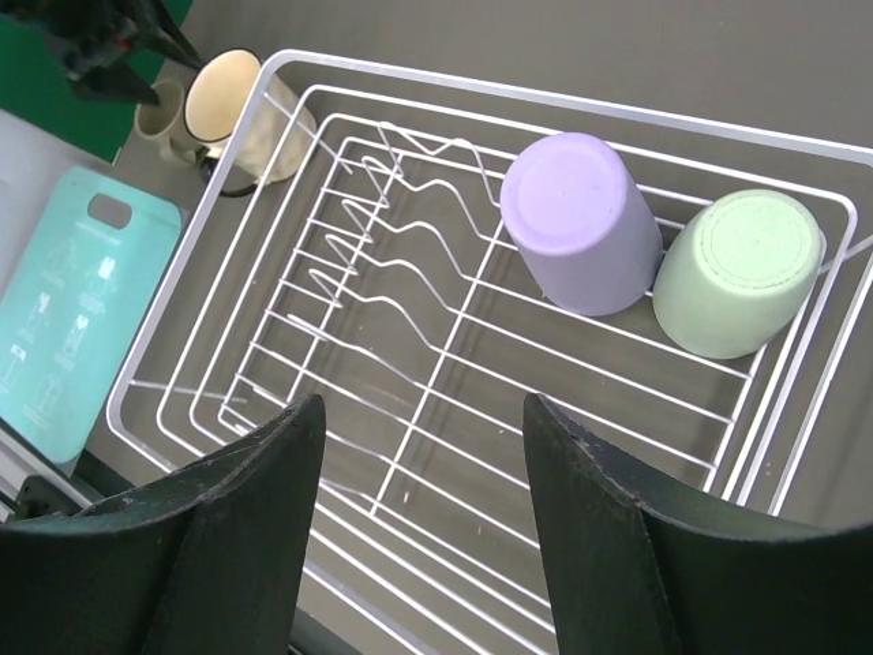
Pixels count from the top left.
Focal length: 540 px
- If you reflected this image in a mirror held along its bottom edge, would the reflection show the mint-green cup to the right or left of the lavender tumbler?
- right
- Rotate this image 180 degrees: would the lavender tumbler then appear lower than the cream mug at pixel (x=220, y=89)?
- no
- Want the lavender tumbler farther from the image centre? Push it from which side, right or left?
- left
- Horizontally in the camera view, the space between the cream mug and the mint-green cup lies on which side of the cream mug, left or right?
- right
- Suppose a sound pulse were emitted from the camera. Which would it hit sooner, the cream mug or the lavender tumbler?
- the lavender tumbler
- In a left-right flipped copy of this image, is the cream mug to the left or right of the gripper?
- right
